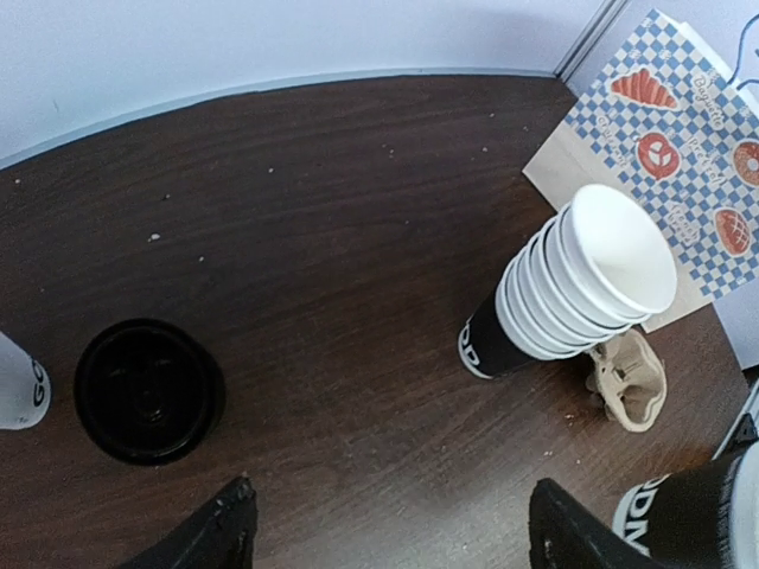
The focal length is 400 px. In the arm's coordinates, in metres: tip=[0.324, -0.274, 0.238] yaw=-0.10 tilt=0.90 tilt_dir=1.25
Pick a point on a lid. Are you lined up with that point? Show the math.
Lid: pixel (148, 388)
Going straight down, the gripper lands at: (318, 482)
Offset right in the picture ≈ -0.119 m
Offset up in the picture ≈ 0.048 m
Picture right, in the arm's axes = (cos(yaw), sin(yaw)) = (cos(-0.10), sin(-0.10)) = (0.995, -0.100)
Picture up, in the arm's axes = (-sin(yaw), cos(yaw)) = (0.100, 0.995)
Move = offset right · picture right + offset up · picture up = -0.119 · (0.995, -0.100) + 0.048 · (0.100, 0.995) = (-0.114, 0.060) m
Goal = tip + move = (0.324, -0.274) + (-0.114, 0.060) = (0.210, -0.214) m
Length of the move = √((-0.114)² + 0.060²) = 0.129 m
Lined up (within 0.02 m)? 0.129 ≥ 0.02, so no
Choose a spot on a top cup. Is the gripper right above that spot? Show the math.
Top cup: pixel (618, 249)
Going straight down, the gripper lands at: (318, 482)
Offset right in the picture ≈ 0.161 m
Offset up in the picture ≈ 0.135 m
Picture right, in the arm's axes = (cos(yaw), sin(yaw)) = (cos(-0.10), sin(-0.10)) = (0.995, -0.100)
Picture up, in the arm's axes = (-sin(yaw), cos(yaw)) = (0.100, 0.995)
Move = offset right · picture right + offset up · picture up = 0.161 · (0.995, -0.100) + 0.135 · (0.100, 0.995) = (0.174, 0.118) m
Goal = tip + move = (0.324, -0.274) + (0.174, 0.118) = (0.498, -0.156) m
Length of the move = √(0.174² + 0.118²) = 0.210 m
Lined up (within 0.02 m)? 0.210 ≥ 0.02, so no
